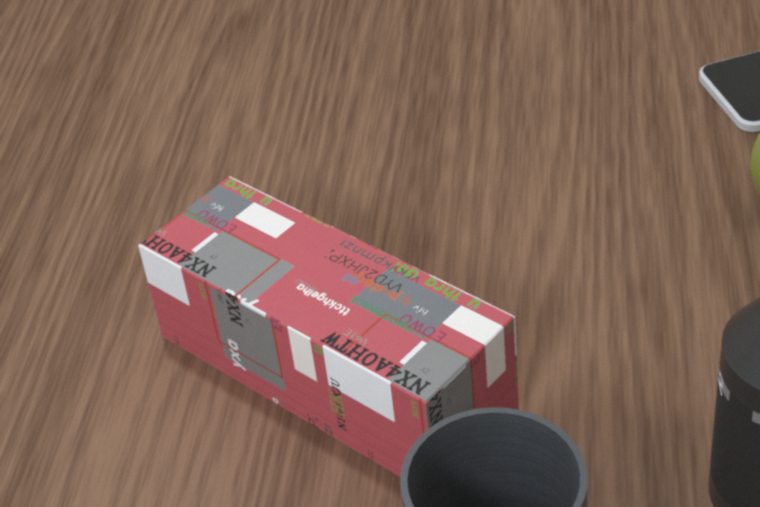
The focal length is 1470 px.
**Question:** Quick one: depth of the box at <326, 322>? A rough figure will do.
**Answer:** The camera is 731 mm from the box at <326, 322>.

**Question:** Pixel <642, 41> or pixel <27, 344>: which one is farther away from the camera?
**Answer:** Pixel <642, 41> is further.

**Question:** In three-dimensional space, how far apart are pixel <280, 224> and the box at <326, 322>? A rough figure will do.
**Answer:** They're about 81 mm apart.

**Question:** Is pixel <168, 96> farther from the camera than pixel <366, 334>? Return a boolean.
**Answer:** True

